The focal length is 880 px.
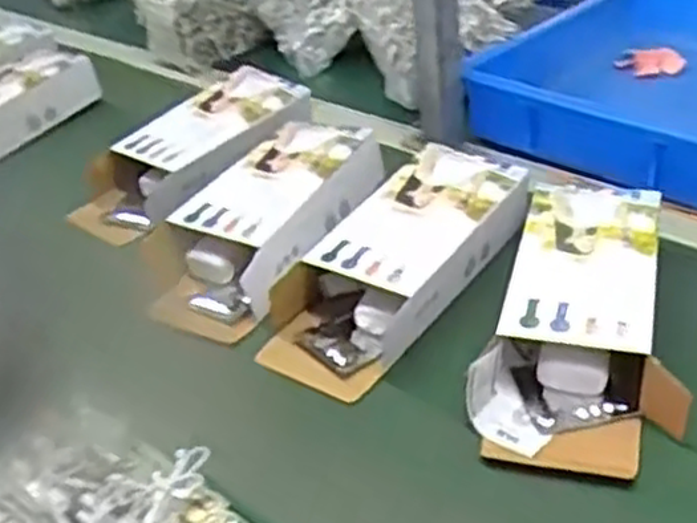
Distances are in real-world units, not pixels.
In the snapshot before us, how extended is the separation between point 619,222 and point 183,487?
364 mm

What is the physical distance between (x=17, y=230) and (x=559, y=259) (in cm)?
66.0

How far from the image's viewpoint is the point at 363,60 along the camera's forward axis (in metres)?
1.01

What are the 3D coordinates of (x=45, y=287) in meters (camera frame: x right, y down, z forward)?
(-0.367, 0.031, 1.063)

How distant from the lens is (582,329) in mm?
566

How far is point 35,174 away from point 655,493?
755 mm

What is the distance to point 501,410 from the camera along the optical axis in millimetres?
580

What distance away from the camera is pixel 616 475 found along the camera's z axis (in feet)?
1.74

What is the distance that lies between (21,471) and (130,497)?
0.220ft

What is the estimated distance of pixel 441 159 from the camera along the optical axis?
2.419 ft

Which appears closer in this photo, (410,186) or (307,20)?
(410,186)

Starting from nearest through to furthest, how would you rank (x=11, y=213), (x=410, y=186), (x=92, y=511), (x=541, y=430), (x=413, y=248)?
1. (x=92, y=511)
2. (x=541, y=430)
3. (x=413, y=248)
4. (x=410, y=186)
5. (x=11, y=213)

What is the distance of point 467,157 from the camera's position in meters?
0.73

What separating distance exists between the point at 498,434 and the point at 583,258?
5.63 inches

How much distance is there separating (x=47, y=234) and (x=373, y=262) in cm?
54.6

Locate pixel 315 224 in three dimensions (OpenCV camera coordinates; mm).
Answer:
(-28, -31, 736)

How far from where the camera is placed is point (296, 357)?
63.4 centimetres

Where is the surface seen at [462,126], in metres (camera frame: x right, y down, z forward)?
(0.106, -0.125, 0.819)

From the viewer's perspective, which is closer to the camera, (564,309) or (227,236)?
(564,309)

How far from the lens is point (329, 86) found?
1.02 meters

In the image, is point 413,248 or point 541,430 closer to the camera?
point 541,430

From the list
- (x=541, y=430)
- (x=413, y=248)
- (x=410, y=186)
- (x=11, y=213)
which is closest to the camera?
(x=541, y=430)

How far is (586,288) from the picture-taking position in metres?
0.59
